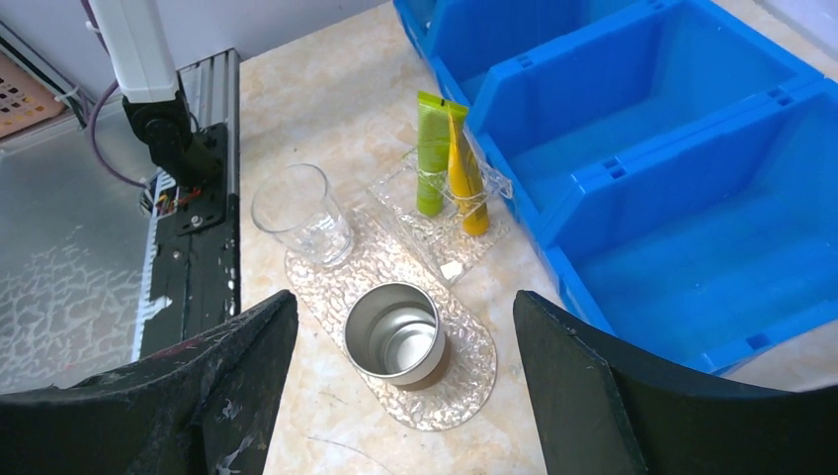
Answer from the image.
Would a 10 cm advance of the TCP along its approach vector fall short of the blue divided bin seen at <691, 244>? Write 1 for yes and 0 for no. 1
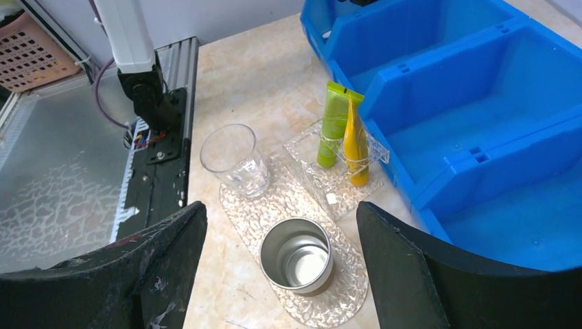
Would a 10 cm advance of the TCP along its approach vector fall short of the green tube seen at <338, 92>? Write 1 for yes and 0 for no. 1
